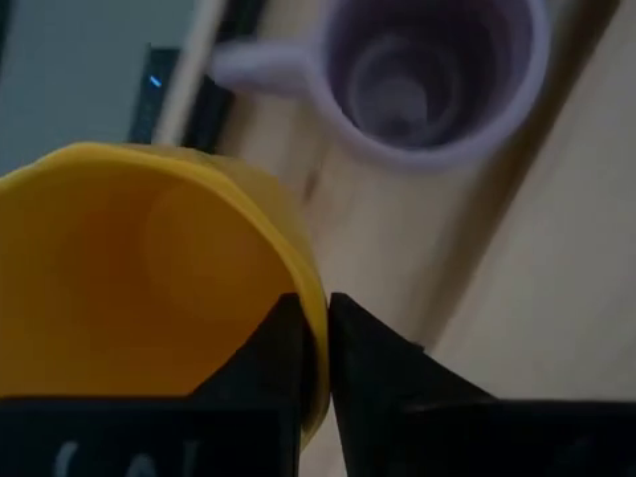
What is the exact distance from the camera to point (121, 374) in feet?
0.421

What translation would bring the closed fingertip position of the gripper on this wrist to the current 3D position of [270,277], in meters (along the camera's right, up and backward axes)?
(-0.017, 0.006, -0.040)

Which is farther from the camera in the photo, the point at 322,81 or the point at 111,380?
the point at 322,81

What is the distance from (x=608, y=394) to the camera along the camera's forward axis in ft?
0.706

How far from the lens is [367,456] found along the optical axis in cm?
7.3

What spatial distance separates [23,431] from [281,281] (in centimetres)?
11.6

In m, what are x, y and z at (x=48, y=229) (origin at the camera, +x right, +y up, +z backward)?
(-0.073, 0.002, -0.109)

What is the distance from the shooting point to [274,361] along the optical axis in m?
0.069

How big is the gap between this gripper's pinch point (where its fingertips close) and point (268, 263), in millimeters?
45

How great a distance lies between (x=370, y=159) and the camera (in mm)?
253

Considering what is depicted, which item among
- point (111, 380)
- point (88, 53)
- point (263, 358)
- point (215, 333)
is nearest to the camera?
point (263, 358)

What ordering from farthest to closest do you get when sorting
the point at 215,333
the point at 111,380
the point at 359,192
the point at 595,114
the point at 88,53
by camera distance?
the point at 88,53, the point at 359,192, the point at 595,114, the point at 215,333, the point at 111,380

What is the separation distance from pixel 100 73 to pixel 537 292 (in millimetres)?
1060

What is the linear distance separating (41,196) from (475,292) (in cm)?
19.1

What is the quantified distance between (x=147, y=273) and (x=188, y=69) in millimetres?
152

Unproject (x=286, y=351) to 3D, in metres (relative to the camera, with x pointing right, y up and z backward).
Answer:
(-0.006, -0.019, -0.073)

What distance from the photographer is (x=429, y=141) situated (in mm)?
237

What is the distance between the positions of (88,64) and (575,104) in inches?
42.29

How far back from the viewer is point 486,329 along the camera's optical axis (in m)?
0.219

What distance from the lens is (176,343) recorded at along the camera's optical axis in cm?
14.8

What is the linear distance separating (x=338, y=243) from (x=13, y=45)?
1177mm

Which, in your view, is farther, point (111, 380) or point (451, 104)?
point (451, 104)

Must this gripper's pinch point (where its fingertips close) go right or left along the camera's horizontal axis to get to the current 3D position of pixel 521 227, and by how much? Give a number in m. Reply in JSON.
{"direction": "right", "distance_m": 0.096}

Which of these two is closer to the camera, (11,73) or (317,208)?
(317,208)

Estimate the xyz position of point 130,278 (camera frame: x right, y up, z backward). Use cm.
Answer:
(-6.7, -1.4, -14.7)

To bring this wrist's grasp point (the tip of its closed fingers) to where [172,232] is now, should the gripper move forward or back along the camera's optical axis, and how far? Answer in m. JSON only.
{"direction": "forward", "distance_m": 0.041}

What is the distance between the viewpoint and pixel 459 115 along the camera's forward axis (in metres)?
0.230
